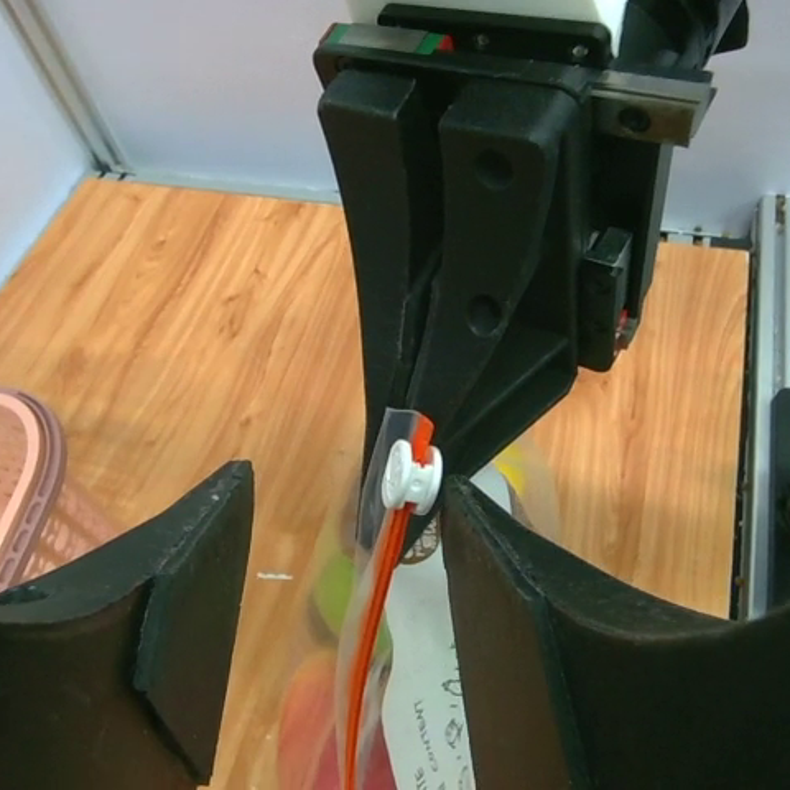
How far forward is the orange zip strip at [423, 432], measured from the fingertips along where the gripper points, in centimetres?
Looks like 1.2 cm.
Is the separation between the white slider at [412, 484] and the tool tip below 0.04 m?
Yes.
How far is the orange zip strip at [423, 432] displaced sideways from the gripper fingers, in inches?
Maybe 0.7 in to the right.
